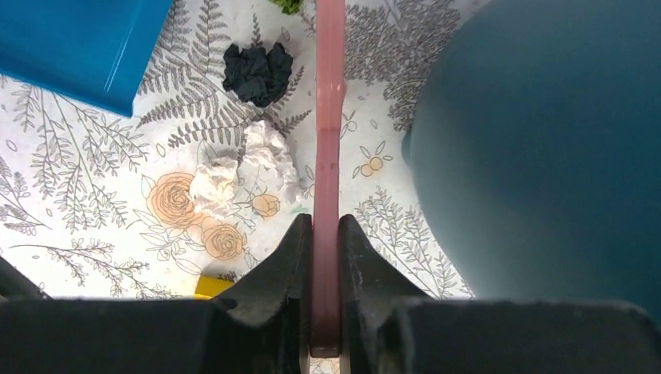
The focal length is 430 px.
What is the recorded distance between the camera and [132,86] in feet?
0.76

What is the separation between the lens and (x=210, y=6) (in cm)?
25.8

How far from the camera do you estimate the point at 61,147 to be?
0.27m

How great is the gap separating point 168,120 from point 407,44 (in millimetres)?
162

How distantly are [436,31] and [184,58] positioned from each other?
16.2cm

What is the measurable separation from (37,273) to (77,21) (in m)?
0.18

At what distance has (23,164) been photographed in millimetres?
270

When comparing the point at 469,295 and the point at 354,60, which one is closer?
the point at 354,60

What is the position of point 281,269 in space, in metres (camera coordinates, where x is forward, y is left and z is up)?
(0.096, 0.011, -0.018)

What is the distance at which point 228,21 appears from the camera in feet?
0.86

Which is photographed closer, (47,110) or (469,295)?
(47,110)

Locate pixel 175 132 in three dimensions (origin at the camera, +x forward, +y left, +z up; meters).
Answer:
(0.277, 0.100, 0.035)

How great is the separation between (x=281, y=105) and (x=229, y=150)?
4.6 cm

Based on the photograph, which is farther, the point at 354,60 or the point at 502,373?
the point at 354,60

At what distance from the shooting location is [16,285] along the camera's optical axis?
0.29 m

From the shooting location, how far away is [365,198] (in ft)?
1.01

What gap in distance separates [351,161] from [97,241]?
180 millimetres

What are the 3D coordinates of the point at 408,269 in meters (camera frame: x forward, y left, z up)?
(0.328, -0.058, -0.062)

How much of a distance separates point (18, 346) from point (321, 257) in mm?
87

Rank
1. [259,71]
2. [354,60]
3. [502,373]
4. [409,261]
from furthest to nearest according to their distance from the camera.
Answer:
[409,261]
[354,60]
[259,71]
[502,373]

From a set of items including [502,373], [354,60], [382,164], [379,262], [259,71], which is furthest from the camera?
[382,164]

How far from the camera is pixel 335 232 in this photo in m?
0.12

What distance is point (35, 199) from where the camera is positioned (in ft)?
0.91
